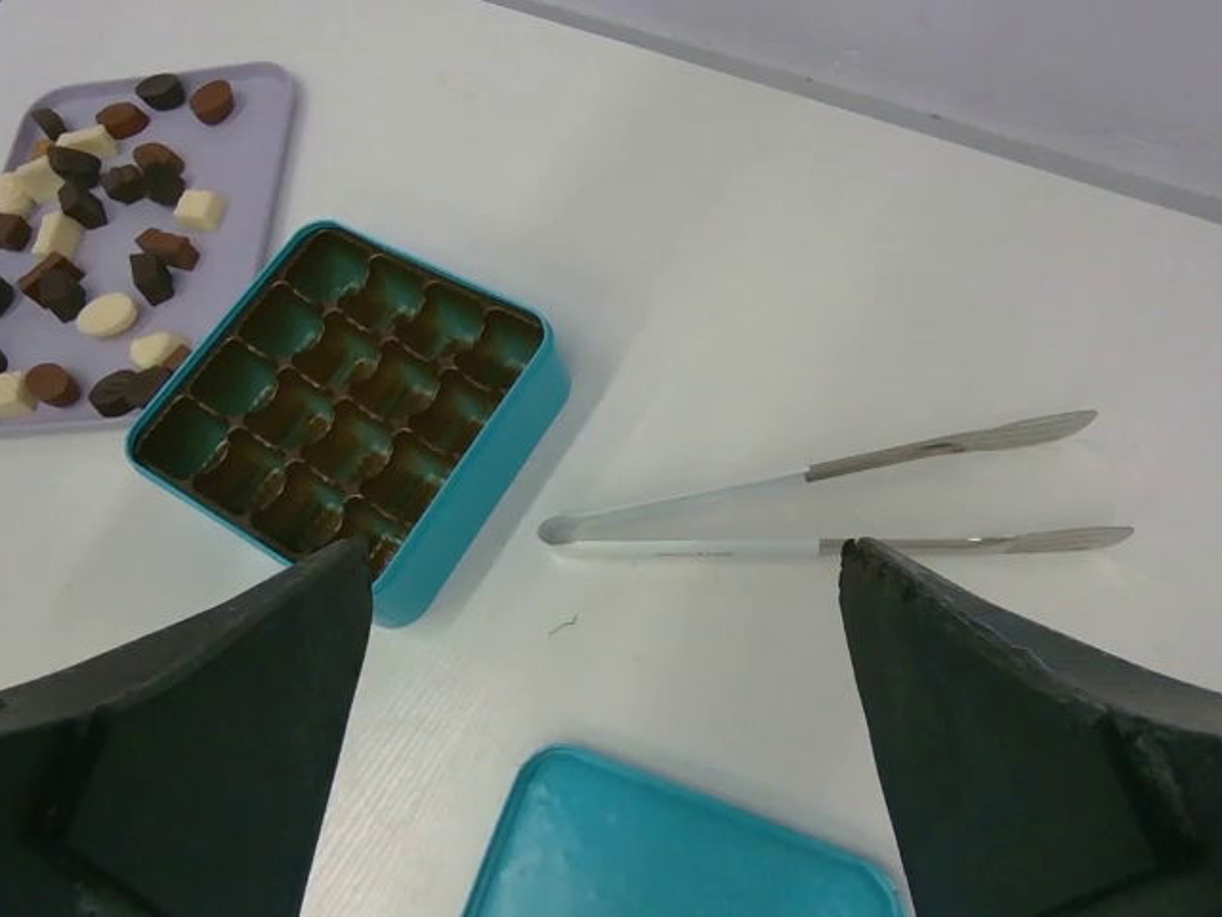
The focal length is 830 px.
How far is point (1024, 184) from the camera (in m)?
0.516
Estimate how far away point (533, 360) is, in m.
0.432
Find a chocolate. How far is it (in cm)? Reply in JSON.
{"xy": [212, 96], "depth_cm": 61.1}
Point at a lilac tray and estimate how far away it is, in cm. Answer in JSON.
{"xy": [230, 151], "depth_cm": 60.5}
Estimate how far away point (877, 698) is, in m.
0.128
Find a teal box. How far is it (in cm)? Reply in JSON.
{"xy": [348, 419], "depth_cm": 45.4}
